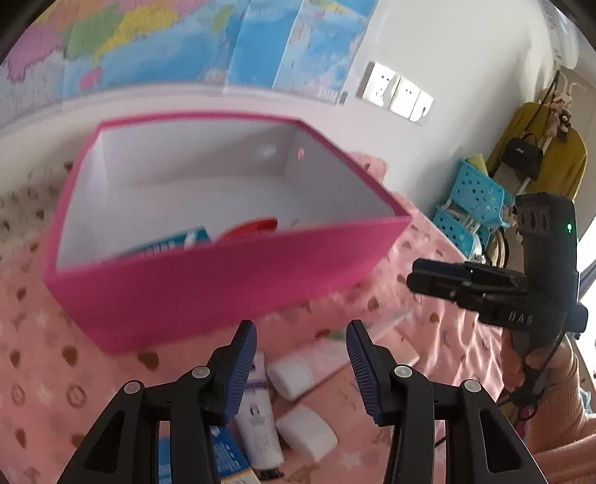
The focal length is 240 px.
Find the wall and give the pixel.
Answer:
(438, 66)

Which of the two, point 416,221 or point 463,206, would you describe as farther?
point 463,206

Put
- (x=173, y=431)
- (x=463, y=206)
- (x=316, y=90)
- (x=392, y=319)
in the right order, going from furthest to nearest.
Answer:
(x=463, y=206), (x=316, y=90), (x=392, y=319), (x=173, y=431)

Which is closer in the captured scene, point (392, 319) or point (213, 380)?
point (213, 380)

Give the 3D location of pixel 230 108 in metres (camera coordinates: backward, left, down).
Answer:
(-0.314, 0.101, -0.203)

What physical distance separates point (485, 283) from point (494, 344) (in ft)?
0.620

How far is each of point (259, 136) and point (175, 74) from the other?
0.530ft

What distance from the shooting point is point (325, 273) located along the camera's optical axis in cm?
20.5

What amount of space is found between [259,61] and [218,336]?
35.5cm

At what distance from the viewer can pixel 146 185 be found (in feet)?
0.945

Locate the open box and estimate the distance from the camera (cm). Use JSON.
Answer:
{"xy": [206, 278], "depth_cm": 13.2}

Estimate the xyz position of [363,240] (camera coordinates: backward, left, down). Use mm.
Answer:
(-193, -53, -2)

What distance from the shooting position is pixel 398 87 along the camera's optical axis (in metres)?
0.405

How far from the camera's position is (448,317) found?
0.272 m

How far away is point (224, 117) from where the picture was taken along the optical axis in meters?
0.285

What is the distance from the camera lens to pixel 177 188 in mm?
303

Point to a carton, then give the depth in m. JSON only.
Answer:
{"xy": [175, 240], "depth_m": 0.216}

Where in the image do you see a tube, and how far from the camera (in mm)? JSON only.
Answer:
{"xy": [257, 416], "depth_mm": 129}

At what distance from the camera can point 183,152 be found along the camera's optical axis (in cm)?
28.8

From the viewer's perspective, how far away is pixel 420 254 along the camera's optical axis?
37.0 cm

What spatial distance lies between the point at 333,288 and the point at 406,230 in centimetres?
24.5
